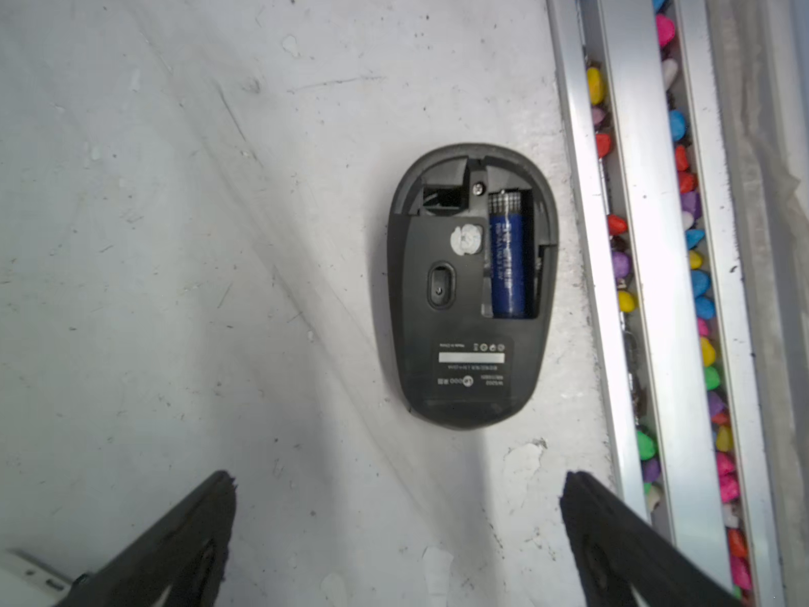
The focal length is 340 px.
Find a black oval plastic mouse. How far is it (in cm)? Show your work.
Location: (472, 233)
Opposite edges: (472, 144), (472, 427)
Apparent size = 427 - 144 = 283 px
Actual size: about 9.6 cm
Distance = focal length * actual size / apparent size = 340 * 9.6 / 283 = 11.5 cm
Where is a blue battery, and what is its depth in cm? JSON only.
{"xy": [506, 202], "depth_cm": 12.3}
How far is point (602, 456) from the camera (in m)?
0.145
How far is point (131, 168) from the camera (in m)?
0.157
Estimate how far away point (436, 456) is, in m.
0.150
